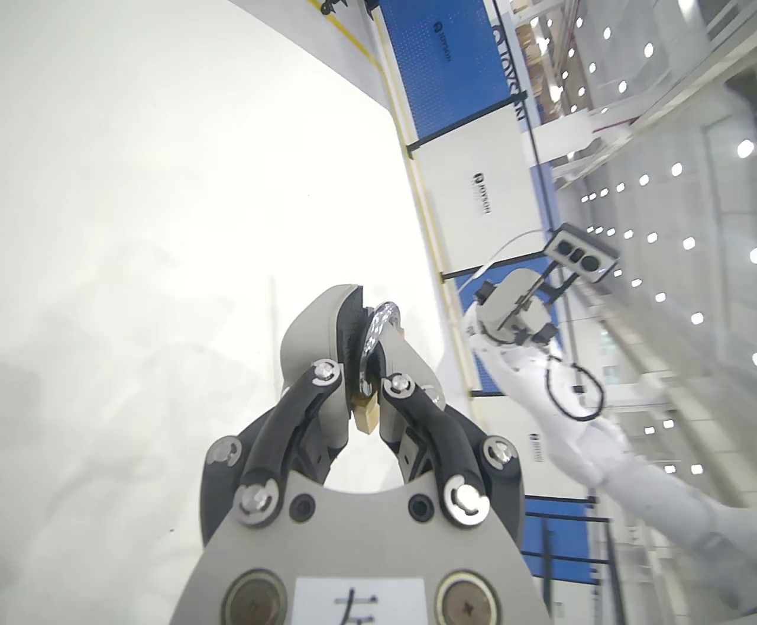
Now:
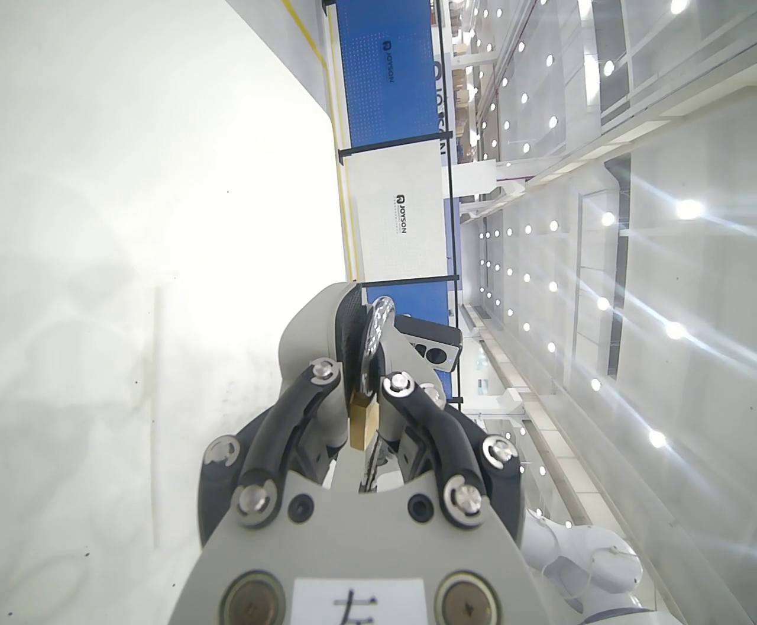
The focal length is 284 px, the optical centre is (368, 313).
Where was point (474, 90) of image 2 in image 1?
[545, 41]
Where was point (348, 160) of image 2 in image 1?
[417, 153]
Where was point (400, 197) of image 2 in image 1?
[478, 177]
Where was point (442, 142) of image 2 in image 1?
[518, 107]
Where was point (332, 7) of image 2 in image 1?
[377, 10]
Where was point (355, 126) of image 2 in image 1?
[419, 117]
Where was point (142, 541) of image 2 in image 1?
hidden
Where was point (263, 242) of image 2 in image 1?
[341, 238]
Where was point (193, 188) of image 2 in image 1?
[278, 200]
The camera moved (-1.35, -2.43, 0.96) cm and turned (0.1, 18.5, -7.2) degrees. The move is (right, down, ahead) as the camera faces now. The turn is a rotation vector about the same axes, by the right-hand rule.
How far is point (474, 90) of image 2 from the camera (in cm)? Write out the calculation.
Same point in image 1: (545, 41)
Lens distortion: too large to triangulate
Depth by eye ≈ 567.2 cm
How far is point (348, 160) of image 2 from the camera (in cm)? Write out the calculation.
Same point in image 1: (417, 153)
Lens distortion: small
Corrected for the turn = (417, 153) rotated by (-0.1, -18.5, 7.2) degrees = (344, 157)
Shift in x = 344 − 348 = -4 px, too small to triangulate
Depth by eye ≈ 262.7 cm
